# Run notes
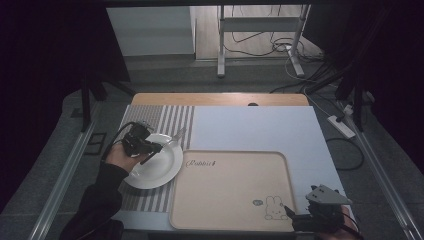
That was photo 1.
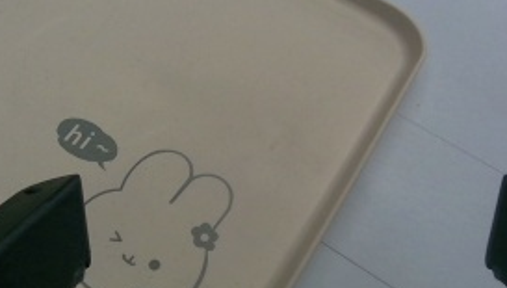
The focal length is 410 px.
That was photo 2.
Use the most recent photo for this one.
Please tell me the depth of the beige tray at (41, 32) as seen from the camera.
Estimated at 220mm.
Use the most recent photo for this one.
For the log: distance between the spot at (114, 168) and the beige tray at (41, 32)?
About 95mm apart.
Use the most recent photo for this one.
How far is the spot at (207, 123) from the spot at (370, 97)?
That's roughly 92mm.
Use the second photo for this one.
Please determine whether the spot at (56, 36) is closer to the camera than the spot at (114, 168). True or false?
False
